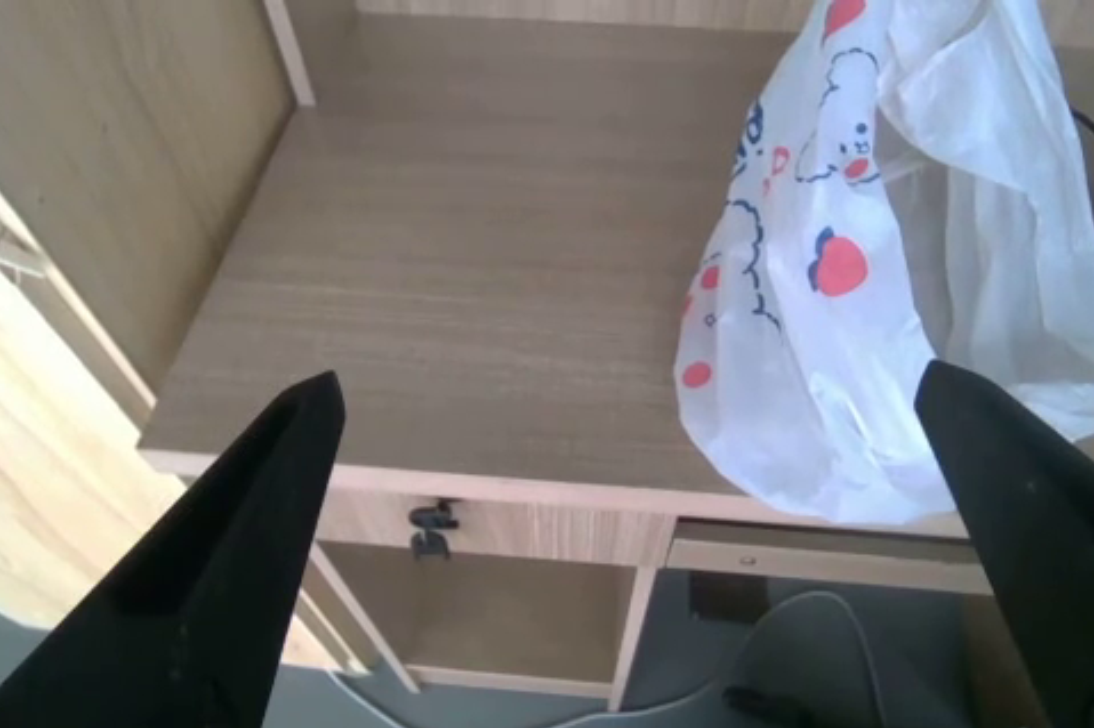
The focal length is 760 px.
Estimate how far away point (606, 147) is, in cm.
59.4
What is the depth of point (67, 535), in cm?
69.9
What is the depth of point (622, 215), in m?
0.55
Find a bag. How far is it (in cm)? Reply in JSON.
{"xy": [855, 252], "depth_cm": 33.6}
